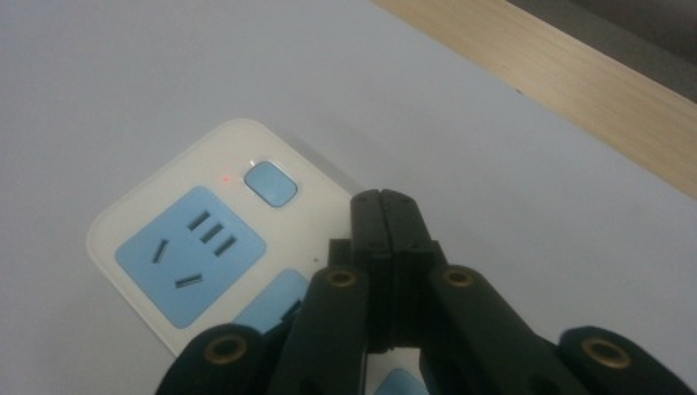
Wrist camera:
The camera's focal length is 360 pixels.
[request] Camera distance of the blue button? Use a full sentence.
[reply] Relative to the camera, the blue button sits at a depth of 12.3 cm.
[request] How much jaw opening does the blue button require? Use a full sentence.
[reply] The blue button is approximately 1.1 cm in width.
